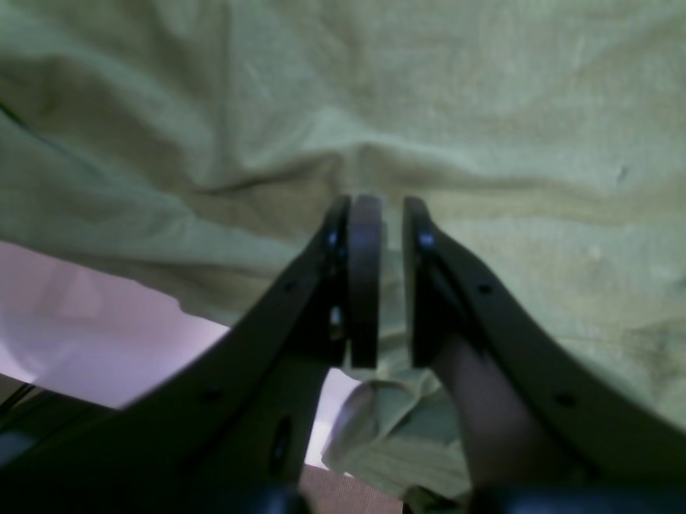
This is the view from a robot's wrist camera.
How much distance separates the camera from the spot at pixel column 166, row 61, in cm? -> 15.5 centimeters
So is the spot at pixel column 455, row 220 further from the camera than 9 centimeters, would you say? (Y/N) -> Y
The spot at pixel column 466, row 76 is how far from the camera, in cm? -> 14.1 centimeters
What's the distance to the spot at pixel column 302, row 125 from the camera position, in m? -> 0.151 meters
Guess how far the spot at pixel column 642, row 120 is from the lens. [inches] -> 5.3 inches
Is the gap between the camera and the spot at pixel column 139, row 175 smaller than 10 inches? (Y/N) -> Y
